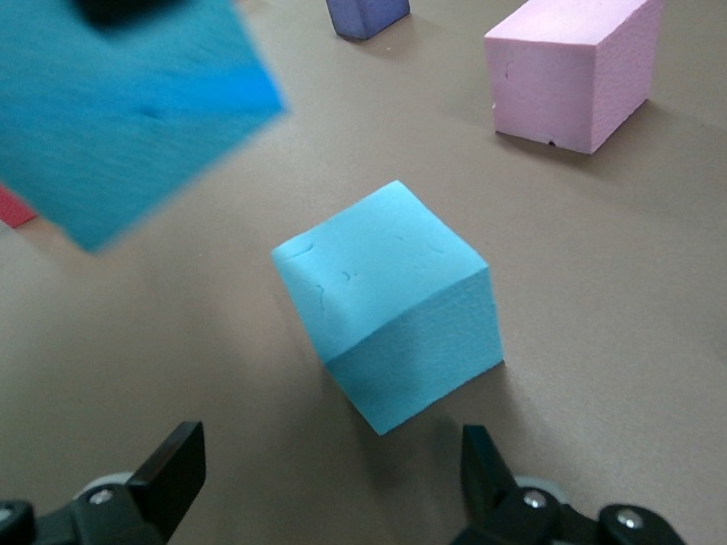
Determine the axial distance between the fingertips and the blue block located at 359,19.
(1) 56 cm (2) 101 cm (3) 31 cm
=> 3
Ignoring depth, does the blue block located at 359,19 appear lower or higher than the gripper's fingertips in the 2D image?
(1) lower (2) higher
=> 2
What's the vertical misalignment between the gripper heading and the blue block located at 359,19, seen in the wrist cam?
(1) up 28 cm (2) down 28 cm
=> 1
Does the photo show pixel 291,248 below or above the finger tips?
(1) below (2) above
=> 2
